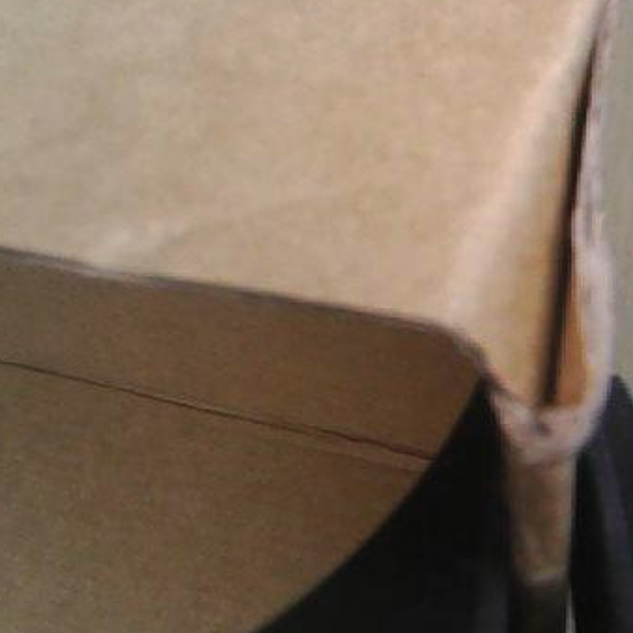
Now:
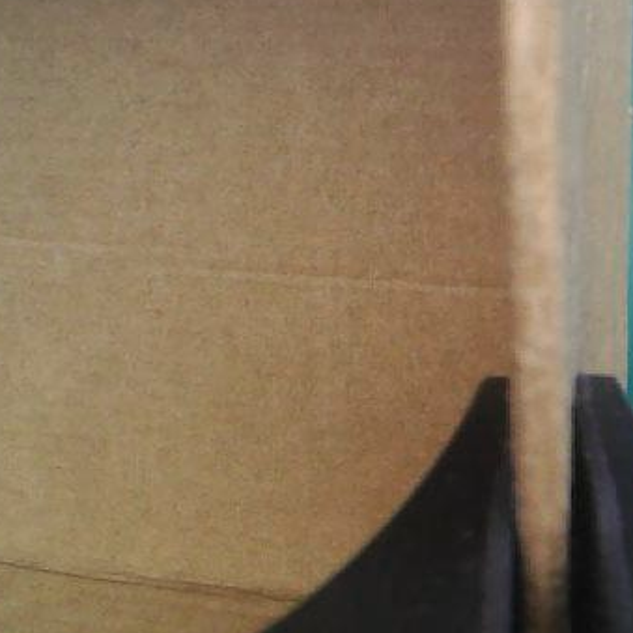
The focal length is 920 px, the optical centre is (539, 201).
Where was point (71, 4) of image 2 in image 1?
out of view
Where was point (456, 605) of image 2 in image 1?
on the gripper
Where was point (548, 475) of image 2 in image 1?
moved
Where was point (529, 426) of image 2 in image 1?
moved
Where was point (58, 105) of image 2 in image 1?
out of view
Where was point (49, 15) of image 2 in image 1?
out of view
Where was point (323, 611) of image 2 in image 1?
on the gripper
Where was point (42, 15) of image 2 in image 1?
out of view
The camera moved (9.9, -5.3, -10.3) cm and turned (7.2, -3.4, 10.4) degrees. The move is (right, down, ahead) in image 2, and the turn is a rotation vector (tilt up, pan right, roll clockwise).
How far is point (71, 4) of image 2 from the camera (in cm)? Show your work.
In image 1: out of view, so can't triangulate
Depth ≈ 18.4 cm
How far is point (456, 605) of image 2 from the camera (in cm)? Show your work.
In image 1: it moves with the camera, so can't triangulate
Depth ≈ 7.0 cm
